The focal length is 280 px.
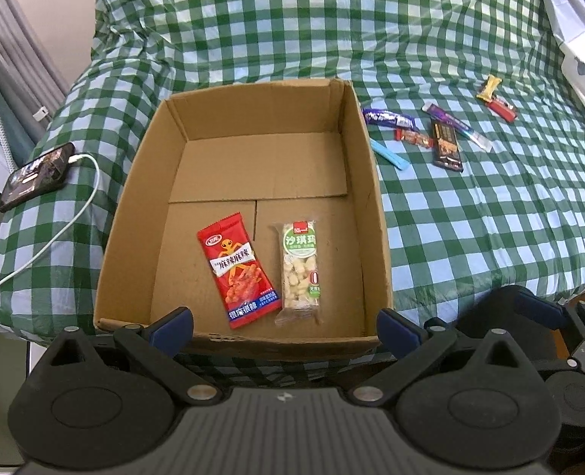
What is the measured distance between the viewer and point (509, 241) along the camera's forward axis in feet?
1.140

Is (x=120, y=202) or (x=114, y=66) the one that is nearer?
(x=120, y=202)

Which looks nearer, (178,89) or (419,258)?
(419,258)

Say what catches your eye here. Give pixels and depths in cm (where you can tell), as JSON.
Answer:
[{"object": "white charging cable", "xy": [67, 224]}, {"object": "open cardboard box", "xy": [370, 200], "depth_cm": 28.3}, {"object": "green-labelled nut packet", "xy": [300, 271], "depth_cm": 30.7}, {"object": "phone", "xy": [36, 174]}, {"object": "red snack packet", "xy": [240, 269], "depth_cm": 33.2}]

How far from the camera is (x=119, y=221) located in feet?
0.906

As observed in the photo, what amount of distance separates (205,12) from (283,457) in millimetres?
722

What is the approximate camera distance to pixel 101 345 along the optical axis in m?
0.076

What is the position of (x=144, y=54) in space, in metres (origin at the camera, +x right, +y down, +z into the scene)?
(-0.328, -0.414, 0.469)

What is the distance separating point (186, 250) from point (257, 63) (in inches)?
18.84

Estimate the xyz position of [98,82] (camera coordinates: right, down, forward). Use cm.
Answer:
(-36.7, -29.8, 38.4)

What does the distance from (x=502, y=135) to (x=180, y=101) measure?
62.4 cm

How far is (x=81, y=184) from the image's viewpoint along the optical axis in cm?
30.3

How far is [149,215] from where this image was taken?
340 millimetres

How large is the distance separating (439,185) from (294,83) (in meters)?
0.275

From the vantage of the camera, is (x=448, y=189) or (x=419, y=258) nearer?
(x=419, y=258)

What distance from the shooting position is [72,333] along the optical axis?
7.2 centimetres

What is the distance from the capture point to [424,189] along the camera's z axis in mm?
408

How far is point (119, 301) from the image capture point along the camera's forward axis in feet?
0.862
